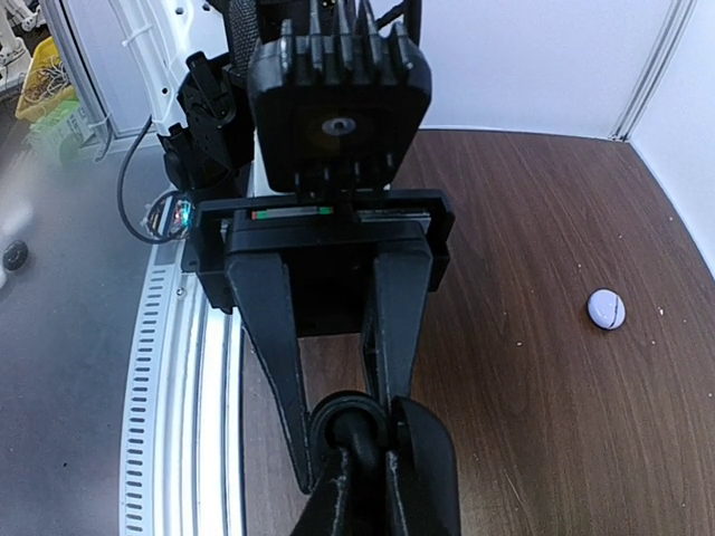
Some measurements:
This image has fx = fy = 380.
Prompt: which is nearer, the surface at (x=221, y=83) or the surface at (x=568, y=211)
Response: The surface at (x=221, y=83).

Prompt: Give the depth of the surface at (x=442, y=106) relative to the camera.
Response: 60.9 cm.

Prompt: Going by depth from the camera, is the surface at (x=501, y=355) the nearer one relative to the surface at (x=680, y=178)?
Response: Yes.

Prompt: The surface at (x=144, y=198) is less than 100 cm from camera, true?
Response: Yes.

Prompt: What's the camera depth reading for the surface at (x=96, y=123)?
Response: 51.3 cm.

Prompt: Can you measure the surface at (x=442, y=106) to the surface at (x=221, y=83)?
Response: 48.4 cm.

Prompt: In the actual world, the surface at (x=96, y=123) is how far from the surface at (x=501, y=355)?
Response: 70.9 cm.

